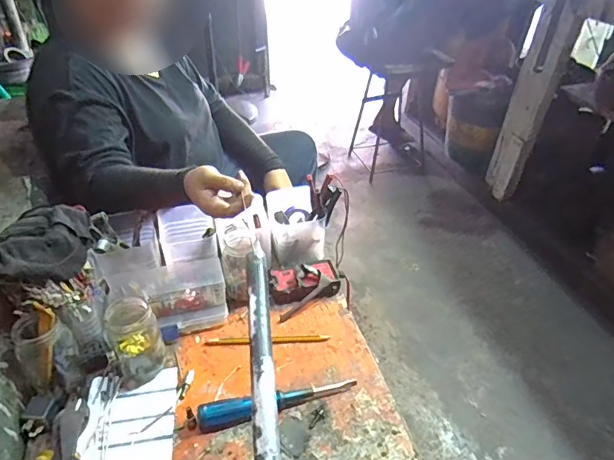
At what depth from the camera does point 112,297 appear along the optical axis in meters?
0.650

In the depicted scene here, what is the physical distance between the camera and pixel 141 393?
594 millimetres

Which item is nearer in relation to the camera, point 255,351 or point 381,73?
point 255,351

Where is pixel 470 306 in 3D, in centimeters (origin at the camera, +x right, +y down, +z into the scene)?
(50.0, 23.4, 140.8)

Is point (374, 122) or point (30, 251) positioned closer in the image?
point (30, 251)

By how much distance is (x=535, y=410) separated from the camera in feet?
3.641

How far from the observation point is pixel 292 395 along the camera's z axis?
1.904 feet

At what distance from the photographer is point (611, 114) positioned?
1.445 meters

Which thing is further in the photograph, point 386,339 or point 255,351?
point 386,339

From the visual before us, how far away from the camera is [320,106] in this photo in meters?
2.419

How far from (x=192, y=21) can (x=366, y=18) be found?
94.0cm

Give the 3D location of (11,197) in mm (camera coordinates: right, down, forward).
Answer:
(-526, -59, 819)

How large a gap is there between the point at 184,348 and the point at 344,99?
1987mm

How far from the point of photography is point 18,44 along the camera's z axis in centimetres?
125.8

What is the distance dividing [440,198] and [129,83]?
4.368ft

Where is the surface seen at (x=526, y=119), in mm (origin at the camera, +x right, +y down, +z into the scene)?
(733, -369, 1538)

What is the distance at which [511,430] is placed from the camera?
1.068 metres

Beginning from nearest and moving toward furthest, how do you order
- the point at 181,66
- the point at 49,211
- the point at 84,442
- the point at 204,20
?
1. the point at 84,442
2. the point at 49,211
3. the point at 181,66
4. the point at 204,20

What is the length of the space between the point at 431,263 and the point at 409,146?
796 millimetres

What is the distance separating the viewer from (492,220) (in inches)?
69.49

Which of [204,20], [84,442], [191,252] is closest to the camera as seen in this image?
[84,442]

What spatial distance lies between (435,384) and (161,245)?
786 millimetres

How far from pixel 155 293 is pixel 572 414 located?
3.354 ft
